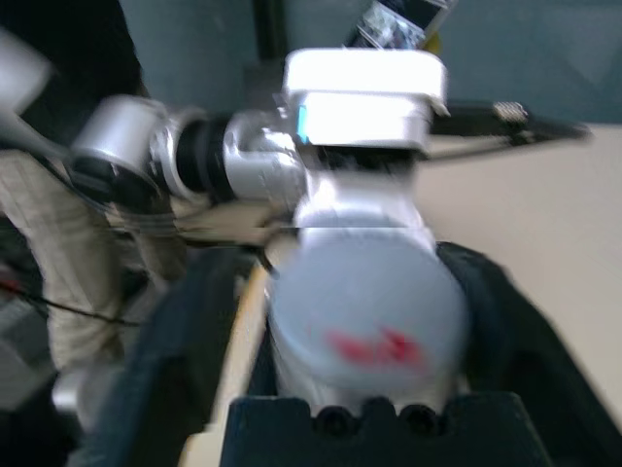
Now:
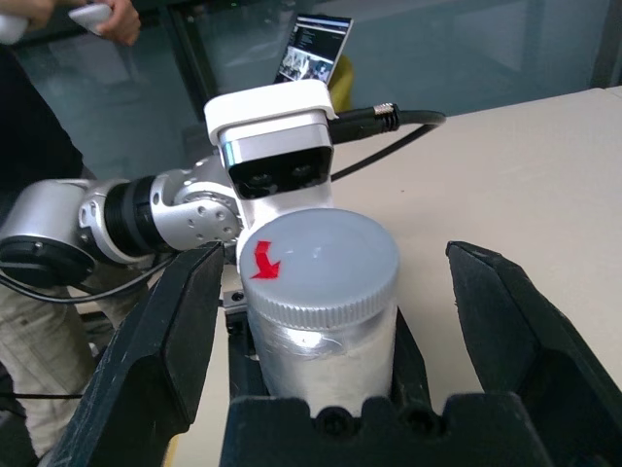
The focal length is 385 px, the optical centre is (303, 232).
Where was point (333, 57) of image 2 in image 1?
[424, 26]
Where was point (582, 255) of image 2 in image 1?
out of view
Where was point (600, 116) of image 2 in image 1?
out of view
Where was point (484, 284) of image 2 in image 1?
on the gripper
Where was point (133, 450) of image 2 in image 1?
on the gripper
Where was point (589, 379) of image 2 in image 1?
on the gripper
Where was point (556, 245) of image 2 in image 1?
out of view
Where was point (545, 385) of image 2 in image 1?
on the gripper
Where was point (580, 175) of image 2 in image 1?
out of view
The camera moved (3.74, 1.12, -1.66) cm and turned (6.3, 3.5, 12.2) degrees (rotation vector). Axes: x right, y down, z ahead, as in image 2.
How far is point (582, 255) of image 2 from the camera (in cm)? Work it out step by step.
Same point in image 1: out of view, so can't triangulate
Estimated depth ≈ 37.9 cm
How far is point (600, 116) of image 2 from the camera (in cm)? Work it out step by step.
Same point in image 1: out of view, so can't triangulate
Estimated depth ≈ 61.9 cm
